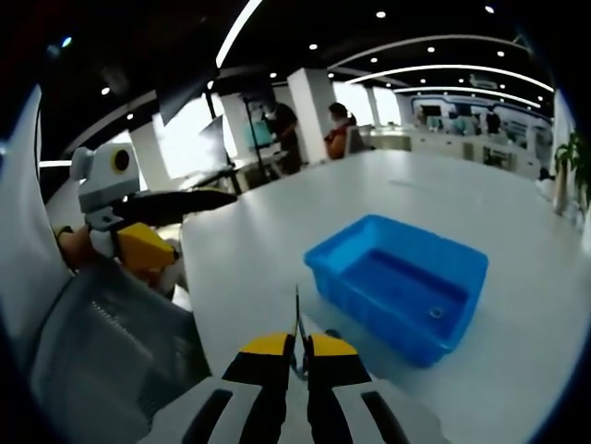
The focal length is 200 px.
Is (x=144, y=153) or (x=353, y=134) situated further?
(x=144, y=153)

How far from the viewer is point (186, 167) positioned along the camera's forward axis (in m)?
3.360

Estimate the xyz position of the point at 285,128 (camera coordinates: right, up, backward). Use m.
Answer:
(-0.145, 1.352, -2.182)

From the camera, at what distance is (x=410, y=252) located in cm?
21.7

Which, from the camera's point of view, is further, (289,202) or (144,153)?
(144,153)

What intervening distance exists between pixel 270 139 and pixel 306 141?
230.2 centimetres

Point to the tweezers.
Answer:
(295,315)

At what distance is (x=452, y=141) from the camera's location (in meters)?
1.598

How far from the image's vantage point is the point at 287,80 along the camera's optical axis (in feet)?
10.803

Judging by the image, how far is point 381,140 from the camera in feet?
9.097

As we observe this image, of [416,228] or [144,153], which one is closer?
[416,228]

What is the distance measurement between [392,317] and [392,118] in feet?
21.415

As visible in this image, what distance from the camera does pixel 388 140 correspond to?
2.670 meters

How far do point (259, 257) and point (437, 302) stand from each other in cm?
27.6

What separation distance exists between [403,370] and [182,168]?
14.068 feet

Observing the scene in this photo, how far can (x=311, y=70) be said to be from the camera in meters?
2.788

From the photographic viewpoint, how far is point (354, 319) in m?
0.185

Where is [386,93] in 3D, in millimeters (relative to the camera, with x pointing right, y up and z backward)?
(2696, 4316, -4319)
